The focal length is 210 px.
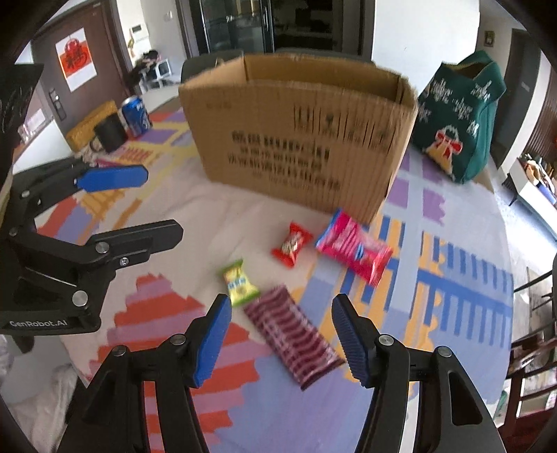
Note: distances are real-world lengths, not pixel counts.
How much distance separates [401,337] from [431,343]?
0.127 feet

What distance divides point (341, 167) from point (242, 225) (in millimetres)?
130

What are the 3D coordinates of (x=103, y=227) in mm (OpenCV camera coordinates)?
(-298, -21, 268)

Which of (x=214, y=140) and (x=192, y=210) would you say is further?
(x=192, y=210)

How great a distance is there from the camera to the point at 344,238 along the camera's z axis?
0.20 meters

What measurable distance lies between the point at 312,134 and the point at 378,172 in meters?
0.07

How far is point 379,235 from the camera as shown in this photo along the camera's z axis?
23.2 centimetres

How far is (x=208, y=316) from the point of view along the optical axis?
92 millimetres

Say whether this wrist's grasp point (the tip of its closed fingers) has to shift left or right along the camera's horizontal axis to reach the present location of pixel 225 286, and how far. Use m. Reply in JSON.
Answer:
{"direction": "left", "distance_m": 0.058}

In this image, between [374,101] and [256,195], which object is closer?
[374,101]

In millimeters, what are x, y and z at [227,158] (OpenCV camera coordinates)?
(-64, -96, 234)

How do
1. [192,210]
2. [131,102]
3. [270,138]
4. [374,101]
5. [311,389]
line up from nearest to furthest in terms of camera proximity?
[374,101], [311,389], [270,138], [192,210], [131,102]

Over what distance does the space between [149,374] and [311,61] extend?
33.6cm

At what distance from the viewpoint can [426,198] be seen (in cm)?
25.7

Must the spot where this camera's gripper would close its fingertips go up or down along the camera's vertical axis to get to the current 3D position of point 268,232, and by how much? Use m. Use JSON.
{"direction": "up", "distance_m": 0.045}

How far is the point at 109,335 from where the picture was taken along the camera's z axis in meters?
0.18

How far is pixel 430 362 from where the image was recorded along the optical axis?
61 millimetres

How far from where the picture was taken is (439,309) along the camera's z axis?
17.7 cm

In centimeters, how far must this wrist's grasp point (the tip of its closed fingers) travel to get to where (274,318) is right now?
6.4

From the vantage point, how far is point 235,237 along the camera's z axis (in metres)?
0.24

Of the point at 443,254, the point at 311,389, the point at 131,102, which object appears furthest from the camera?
the point at 131,102

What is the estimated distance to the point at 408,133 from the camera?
127mm

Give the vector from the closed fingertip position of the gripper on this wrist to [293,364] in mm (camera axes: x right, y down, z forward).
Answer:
(9, 70, 33)

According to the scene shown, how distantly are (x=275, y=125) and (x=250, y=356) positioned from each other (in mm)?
208

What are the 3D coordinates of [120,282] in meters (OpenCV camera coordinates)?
(-0.207, 0.054, 0.215)

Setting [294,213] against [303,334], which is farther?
[294,213]

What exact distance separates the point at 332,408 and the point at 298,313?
0.10 metres
